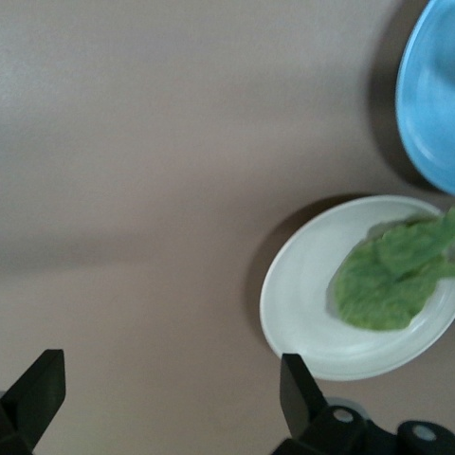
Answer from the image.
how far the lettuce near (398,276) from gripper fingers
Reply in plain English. Right now, the lettuce near (398,276) is 10.8in from the gripper tips.
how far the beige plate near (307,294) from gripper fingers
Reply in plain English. Right now, the beige plate near (307,294) is 9.0in from the gripper tips.
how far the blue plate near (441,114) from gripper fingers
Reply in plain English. Right now, the blue plate near (441,114) is 11.7in from the gripper tips.
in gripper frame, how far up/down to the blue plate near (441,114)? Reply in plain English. The up/down move of the end effector in its own frame that lines it up with the blue plate near (441,114) is 5.8in up.
